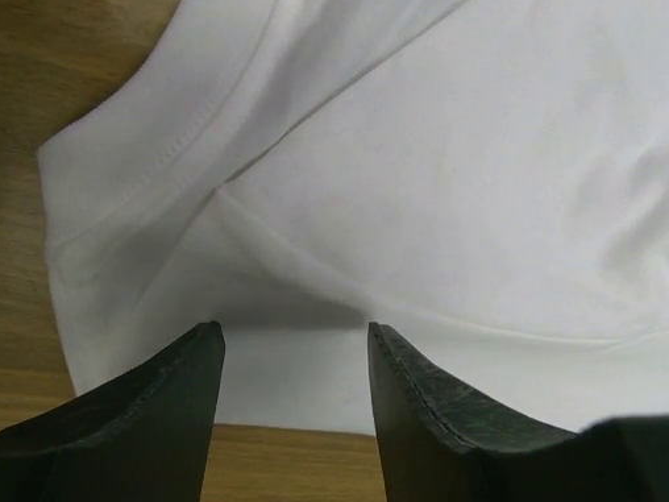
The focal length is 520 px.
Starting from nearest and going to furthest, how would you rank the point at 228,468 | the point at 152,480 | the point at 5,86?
the point at 152,480, the point at 5,86, the point at 228,468

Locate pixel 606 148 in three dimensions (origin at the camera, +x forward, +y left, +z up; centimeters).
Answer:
(16.9, -8.7, 3.3)

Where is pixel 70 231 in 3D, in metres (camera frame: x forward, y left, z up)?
(0.136, 0.071, 0.005)

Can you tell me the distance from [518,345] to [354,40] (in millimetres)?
118

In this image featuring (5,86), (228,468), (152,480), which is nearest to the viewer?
(152,480)

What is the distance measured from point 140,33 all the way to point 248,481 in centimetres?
14.7

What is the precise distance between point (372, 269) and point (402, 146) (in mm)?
38

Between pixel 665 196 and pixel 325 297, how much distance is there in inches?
4.73

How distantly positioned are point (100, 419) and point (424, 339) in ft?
0.398

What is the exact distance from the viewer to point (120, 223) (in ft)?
0.456

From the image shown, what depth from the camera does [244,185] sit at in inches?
5.68

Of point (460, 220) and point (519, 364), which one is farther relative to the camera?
point (519, 364)

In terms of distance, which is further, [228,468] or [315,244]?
[228,468]

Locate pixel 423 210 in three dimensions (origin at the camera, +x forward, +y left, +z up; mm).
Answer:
(161, -27, 12)

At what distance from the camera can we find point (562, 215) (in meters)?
0.173

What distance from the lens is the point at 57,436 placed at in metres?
0.069

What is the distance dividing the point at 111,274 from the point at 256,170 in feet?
0.165

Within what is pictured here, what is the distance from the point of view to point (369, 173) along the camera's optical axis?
153mm

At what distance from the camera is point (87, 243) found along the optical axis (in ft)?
0.453

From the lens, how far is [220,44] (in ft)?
0.431

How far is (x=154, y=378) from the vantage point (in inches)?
3.82

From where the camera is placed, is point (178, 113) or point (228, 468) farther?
point (228, 468)

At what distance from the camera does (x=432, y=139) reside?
0.155 metres
